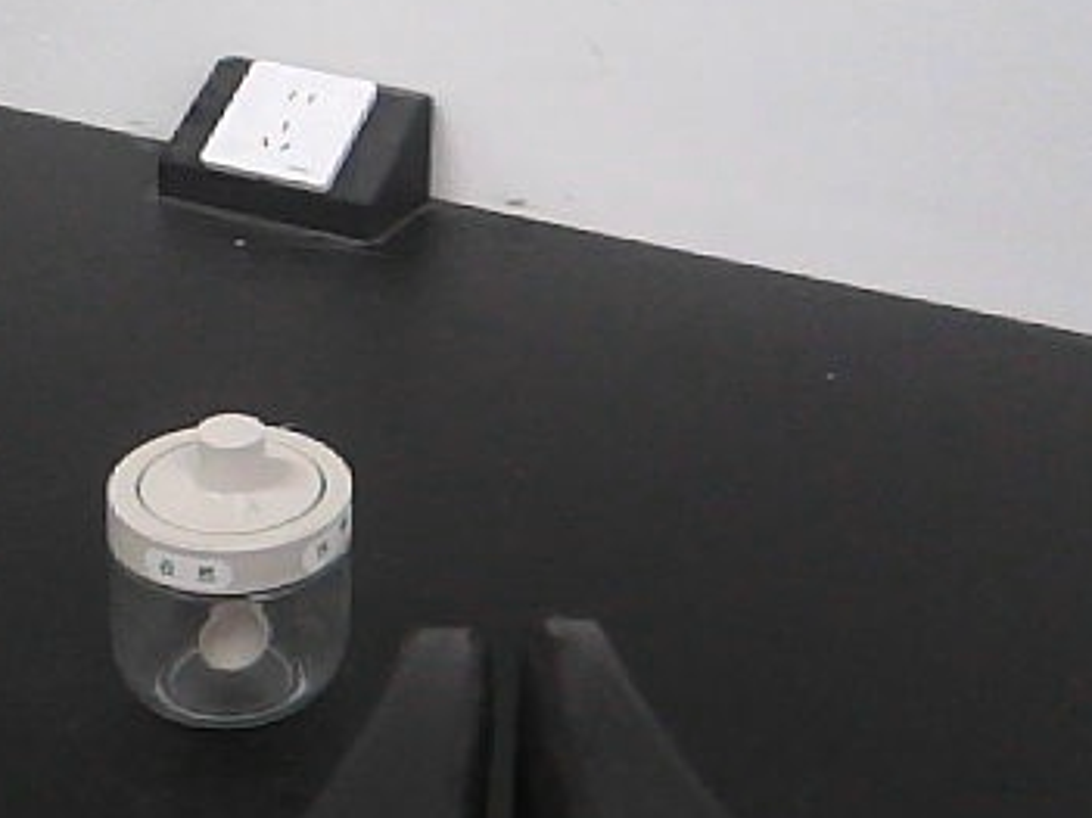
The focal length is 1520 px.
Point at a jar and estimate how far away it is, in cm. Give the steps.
Position in the image: (231, 511)
Endpoints: (228, 415), (228, 726)
Size in the image = 726 - 415 = 311 px
Real size ~ 10.4 cm
Distance from the camera = focal length * real size / size in the image = 1520 * 10.4 / 311 = 50.8 cm
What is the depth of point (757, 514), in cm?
66.9
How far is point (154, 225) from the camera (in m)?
0.901
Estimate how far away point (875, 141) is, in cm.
86.6
